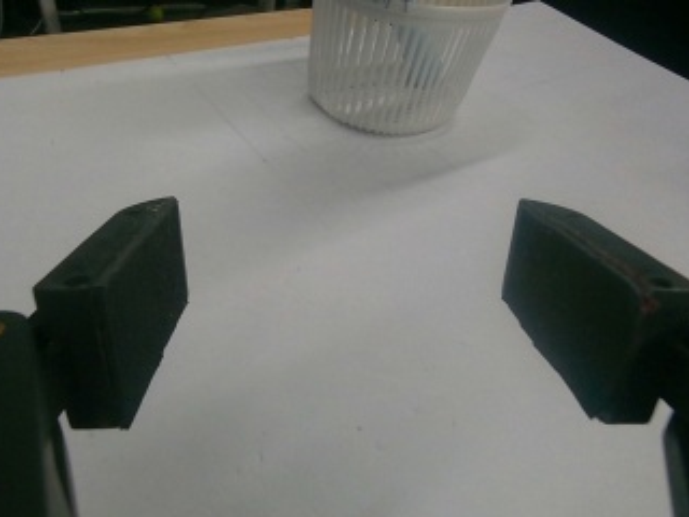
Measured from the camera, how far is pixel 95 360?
72 mm

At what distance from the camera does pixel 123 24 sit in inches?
70.72

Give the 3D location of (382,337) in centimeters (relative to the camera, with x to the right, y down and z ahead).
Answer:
(1.8, 3.8, 22.8)

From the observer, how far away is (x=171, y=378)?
0.192 metres

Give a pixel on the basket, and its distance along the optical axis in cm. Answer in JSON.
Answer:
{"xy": [405, 65], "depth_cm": 30.5}

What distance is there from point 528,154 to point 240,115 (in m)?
0.225

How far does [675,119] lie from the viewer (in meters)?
0.470

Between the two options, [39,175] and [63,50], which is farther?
[63,50]

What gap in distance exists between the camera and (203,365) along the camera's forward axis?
0.199 m

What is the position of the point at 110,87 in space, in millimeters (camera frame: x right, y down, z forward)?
(-167, -122, 325)

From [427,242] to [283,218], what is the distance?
0.086 meters

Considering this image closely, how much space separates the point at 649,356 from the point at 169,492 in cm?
15.6

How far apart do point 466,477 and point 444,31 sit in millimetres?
251

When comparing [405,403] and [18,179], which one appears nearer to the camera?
[405,403]

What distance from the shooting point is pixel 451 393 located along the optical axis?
0.706 ft

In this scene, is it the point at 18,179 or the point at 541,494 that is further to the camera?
the point at 18,179

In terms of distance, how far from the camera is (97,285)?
0.069 meters

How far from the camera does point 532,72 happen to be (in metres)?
0.485
